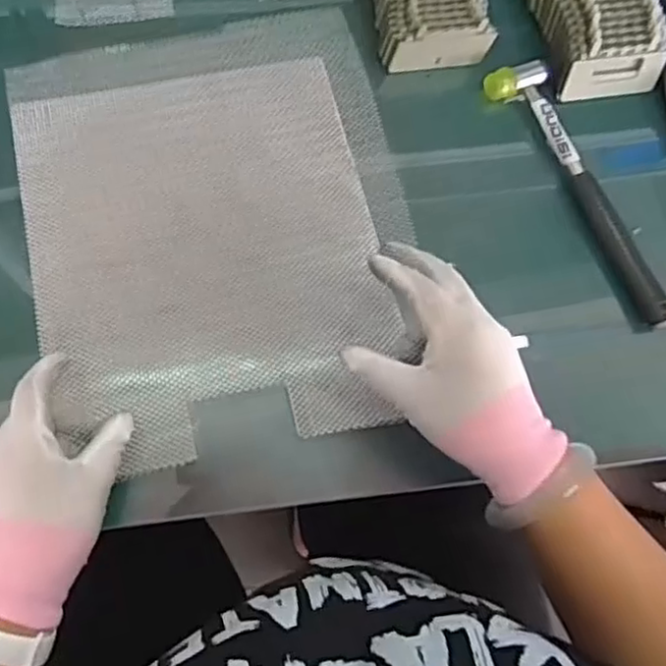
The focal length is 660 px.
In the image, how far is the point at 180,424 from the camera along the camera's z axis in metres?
0.483

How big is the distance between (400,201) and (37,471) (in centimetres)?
30.8

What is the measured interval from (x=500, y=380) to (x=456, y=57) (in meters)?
0.310

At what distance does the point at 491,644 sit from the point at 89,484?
8.95 inches

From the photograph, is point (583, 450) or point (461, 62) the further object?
point (461, 62)

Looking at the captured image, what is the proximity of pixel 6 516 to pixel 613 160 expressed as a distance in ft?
1.978

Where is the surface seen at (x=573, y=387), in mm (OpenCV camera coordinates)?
(369, 75, 1195)

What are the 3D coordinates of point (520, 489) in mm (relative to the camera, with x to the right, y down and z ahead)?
(105, 89, 445)

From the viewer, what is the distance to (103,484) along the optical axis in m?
0.404

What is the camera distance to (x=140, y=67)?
48.4cm

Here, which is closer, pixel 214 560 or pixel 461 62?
pixel 461 62

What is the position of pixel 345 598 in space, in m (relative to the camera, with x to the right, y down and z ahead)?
(0.001, 0.125, 0.348)

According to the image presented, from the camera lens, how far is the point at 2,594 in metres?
0.361

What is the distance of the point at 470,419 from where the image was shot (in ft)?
1.455

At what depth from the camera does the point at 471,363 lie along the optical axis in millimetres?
436

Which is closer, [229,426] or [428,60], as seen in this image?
[428,60]

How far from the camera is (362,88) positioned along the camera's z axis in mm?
509

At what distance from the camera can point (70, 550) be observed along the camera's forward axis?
15.14 inches

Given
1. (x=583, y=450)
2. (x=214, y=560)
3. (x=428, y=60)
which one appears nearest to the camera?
(x=583, y=450)

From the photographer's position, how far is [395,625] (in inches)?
13.10

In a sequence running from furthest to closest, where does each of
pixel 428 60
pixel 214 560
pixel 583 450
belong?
pixel 214 560 > pixel 428 60 > pixel 583 450

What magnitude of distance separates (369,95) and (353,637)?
1.196 ft

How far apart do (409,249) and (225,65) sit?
20.6cm
